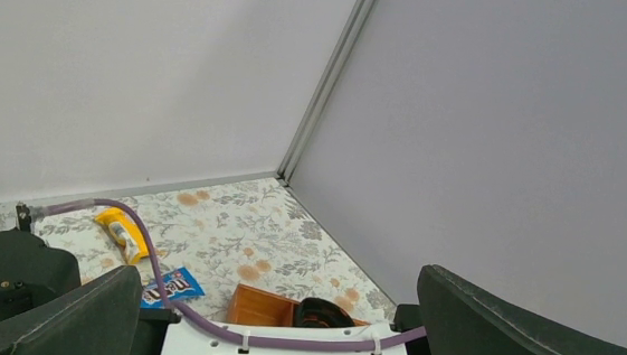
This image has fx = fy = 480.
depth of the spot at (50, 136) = 71 cm
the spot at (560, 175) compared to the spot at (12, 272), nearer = The spot at (12, 272)
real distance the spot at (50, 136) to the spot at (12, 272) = 51 cm
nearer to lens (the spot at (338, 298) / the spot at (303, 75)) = The spot at (338, 298)
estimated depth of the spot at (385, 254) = 101 cm
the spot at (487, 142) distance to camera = 85 cm
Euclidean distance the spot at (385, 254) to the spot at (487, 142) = 31 cm
